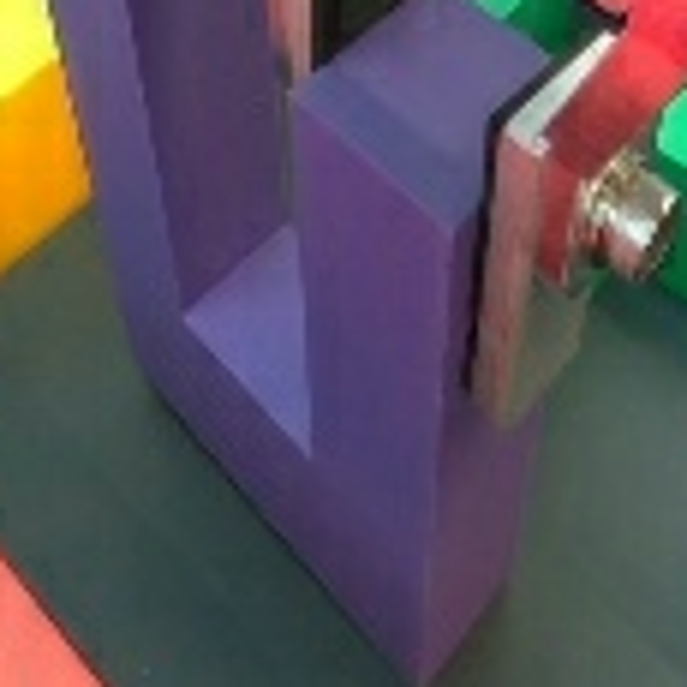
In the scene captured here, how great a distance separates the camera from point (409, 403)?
14.9cm

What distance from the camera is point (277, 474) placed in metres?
0.204

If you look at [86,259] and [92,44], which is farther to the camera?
[86,259]

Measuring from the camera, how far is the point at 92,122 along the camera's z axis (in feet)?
0.654

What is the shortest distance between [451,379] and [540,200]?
3.2 centimetres

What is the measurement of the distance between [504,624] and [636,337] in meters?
0.074

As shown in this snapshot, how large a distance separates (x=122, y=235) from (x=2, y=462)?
0.181 ft

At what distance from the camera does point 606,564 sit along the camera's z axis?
0.205 m

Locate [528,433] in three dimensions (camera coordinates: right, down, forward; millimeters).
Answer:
(36, 13, 180)

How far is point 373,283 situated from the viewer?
0.464 feet

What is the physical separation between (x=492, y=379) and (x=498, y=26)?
0.040 meters

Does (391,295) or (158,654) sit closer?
(391,295)

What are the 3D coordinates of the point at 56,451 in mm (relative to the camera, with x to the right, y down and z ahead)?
(-71, 20, 235)

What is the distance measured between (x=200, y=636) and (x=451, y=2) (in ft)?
0.376

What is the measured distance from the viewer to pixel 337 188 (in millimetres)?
138

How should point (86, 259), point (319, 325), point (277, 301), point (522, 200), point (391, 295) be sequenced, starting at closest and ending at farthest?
point (522, 200) → point (391, 295) → point (319, 325) → point (277, 301) → point (86, 259)

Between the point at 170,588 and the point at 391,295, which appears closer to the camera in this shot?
the point at 391,295

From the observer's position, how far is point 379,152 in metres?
0.130

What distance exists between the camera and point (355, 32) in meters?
0.143

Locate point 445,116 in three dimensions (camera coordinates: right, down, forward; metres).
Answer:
(0.014, -0.023, 0.133)

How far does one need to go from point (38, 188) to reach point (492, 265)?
0.588ft

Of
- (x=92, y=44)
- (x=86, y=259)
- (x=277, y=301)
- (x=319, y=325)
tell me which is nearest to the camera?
(x=319, y=325)

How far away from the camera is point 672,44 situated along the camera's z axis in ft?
0.371
